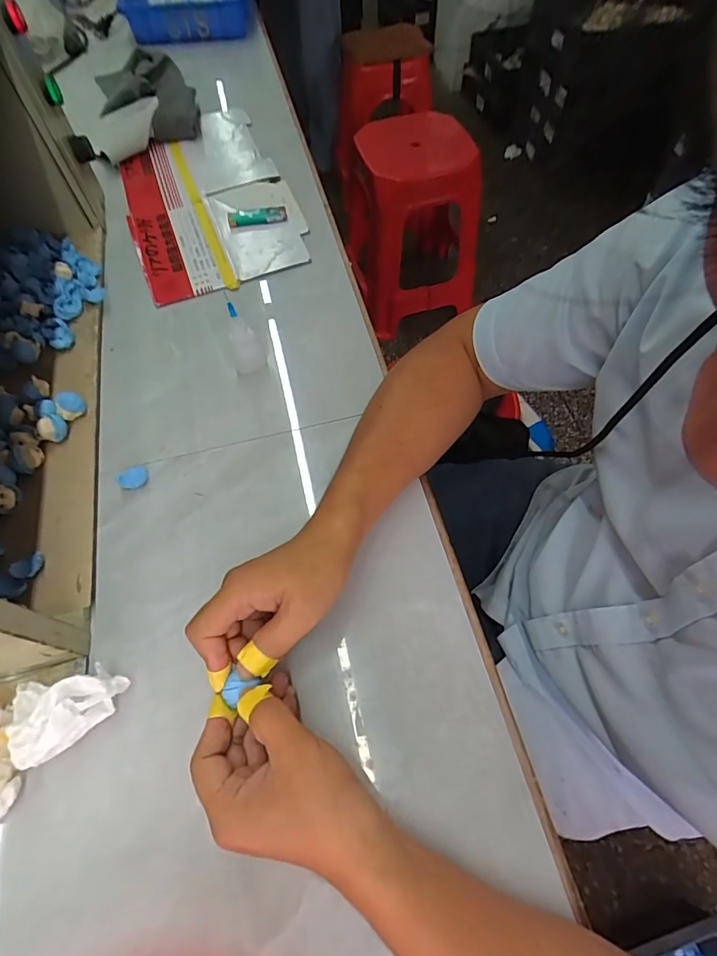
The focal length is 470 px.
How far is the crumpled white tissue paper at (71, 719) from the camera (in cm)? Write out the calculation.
Opposite edges: (7, 746), (127, 678)
Actual size: about 10.5 cm
Size in pixels = sqrt((127 - 7)^2 + (746 - 678)^2) = 138 px
Depth = focal length * actual size / size in pixels = 470 * 10.5 / 138 = 35.8 cm
